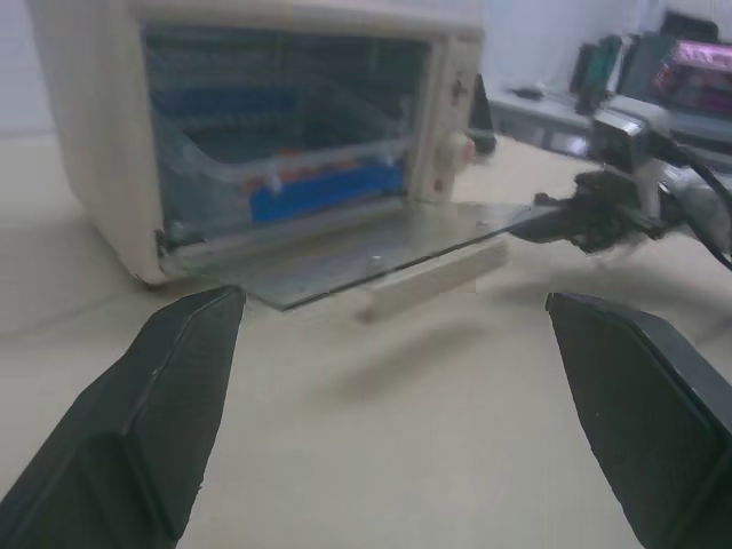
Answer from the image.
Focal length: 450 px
Input: quick check: the spot at pixel 207,343 or the spot at pixel 448,66 closer to cam?
A: the spot at pixel 448,66
B: the spot at pixel 207,343
Output: B: the spot at pixel 207,343
Input: the depth at the spot at pixel 463,81?
A: 19.7 cm
B: 5.4 cm
C: 37.7 cm
D: 10.3 cm
Output: C: 37.7 cm
Input: Which is closer to the camera if you compare the spot at pixel 136,22 and the spot at pixel 345,366?
A: the spot at pixel 345,366
B: the spot at pixel 136,22
Output: B: the spot at pixel 136,22
